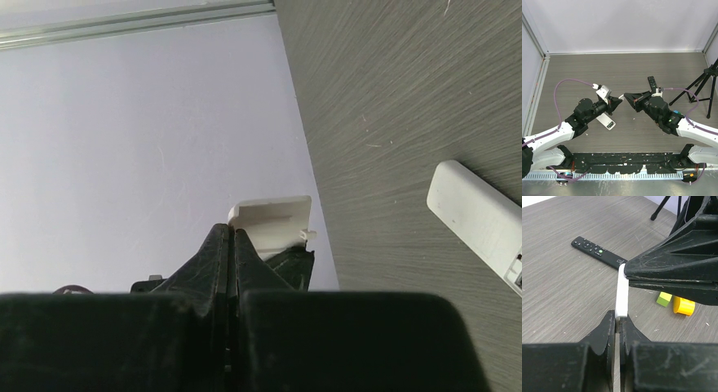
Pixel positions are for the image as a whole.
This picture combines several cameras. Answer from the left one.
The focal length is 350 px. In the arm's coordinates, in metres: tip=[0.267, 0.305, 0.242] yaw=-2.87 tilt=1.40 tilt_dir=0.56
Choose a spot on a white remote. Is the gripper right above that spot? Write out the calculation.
White remote: pixel (497, 234)
Going straight down, the gripper lands at: (273, 229)
Error right in the picture ≈ 0.000 m
Error up in the picture ≈ -0.111 m
Picture right, in the arm's axes = (cos(yaw), sin(yaw)) = (cos(-2.87), sin(-2.87)) = (-0.963, -0.268)
Picture up, in the arm's axes = (-sin(yaw), cos(yaw)) = (0.268, -0.963)
Move = error right × picture right + error up × picture up = 0.000 × (-0.963, -0.268) + (-0.111) × (0.268, -0.963) = (-0.030, 0.107) m
Goal = tip + move = (0.267, 0.305) + (-0.030, 0.107) = (0.237, 0.412) m
Length of the move = √((-0.030)² + 0.107²) = 0.111 m
Lined up (within 0.02 m)? 0.111 ≥ 0.02, so no
